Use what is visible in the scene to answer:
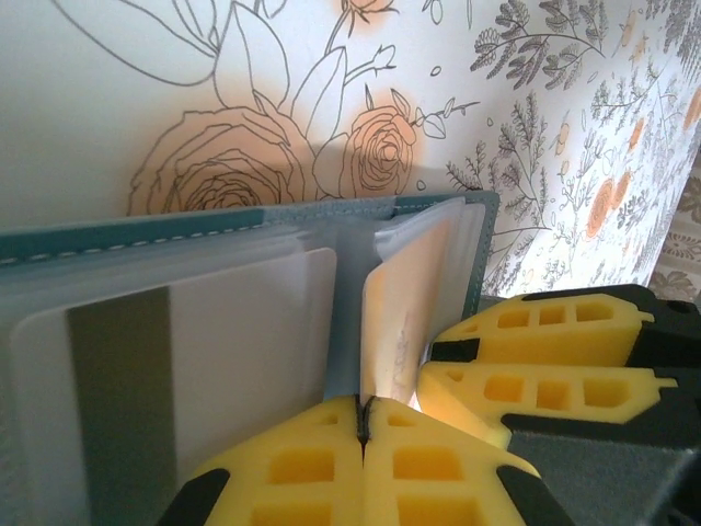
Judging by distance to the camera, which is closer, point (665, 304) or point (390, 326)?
point (390, 326)

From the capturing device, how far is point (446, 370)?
0.124 metres

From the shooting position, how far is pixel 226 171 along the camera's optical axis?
0.077 m

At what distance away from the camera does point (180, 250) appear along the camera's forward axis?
2.77 inches

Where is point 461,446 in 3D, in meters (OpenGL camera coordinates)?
(0.018, -0.030, -0.069)

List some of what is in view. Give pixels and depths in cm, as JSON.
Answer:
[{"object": "grey-striped card", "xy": [164, 373], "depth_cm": 6.4}]

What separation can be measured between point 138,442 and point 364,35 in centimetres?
8.6

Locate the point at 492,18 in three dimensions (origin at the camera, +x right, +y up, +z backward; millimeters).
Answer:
(39, 70, -120)

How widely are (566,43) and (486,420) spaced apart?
0.142m

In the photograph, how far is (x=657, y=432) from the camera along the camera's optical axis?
0.086 metres

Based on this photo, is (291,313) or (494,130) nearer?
(291,313)

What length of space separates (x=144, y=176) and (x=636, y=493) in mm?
116

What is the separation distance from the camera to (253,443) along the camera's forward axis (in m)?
0.071

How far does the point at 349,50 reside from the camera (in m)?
0.088

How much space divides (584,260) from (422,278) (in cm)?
21.8

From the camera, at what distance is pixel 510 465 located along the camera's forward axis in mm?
64

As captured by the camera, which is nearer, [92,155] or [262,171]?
[92,155]

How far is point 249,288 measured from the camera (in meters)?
0.073
